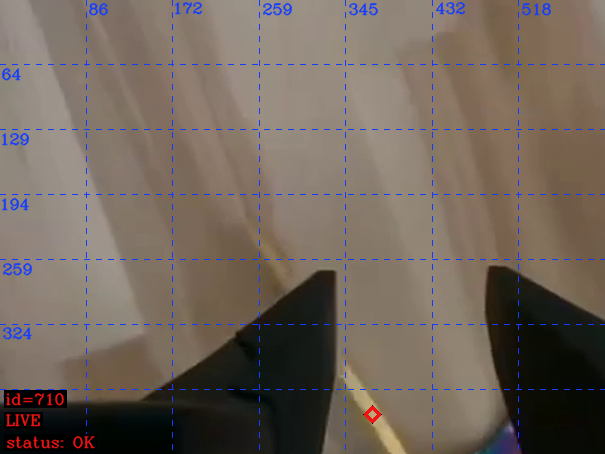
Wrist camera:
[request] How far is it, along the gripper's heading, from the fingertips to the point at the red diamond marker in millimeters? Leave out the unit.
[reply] 35
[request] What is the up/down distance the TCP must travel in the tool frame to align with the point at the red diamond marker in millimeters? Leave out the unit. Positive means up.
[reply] -64
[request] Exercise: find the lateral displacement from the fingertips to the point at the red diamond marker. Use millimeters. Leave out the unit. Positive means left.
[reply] 8
